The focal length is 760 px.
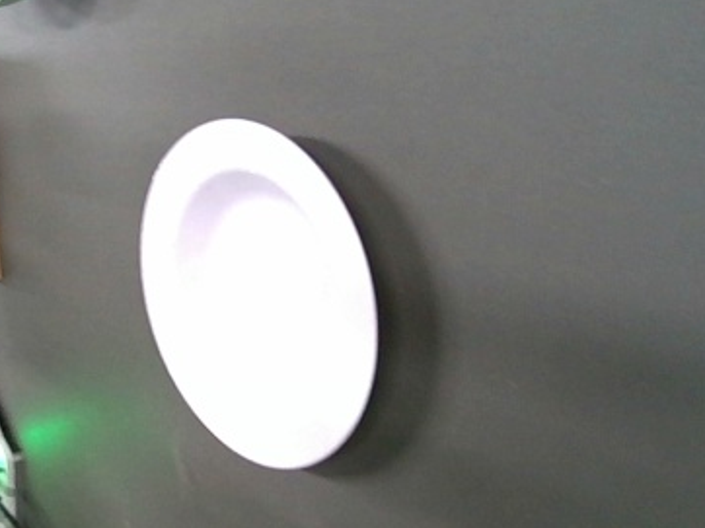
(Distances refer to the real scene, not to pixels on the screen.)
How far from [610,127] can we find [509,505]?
19.6 cm

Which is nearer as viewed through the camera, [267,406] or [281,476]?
[267,406]

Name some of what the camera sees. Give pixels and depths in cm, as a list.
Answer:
- plate (258, 293): 49.1 cm

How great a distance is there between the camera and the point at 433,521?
0.44 meters

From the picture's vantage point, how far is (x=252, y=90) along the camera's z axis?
476 mm

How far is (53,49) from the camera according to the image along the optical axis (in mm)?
632

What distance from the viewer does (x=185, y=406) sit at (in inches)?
23.22

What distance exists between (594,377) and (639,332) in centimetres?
3.1

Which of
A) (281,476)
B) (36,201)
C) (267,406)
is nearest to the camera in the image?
(267,406)

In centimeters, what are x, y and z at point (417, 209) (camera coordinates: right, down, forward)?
(3.3, -2.8, 40.7)

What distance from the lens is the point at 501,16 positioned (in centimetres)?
35.9

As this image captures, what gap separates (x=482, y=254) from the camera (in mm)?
386

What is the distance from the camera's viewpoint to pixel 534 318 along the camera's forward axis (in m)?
0.37

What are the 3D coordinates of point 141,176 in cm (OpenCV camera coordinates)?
(-16.4, -6.8, 57.5)

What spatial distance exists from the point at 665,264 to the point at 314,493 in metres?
0.28

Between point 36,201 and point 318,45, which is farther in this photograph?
point 36,201

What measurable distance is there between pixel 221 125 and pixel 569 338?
0.750 ft

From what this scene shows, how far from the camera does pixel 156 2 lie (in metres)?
0.53
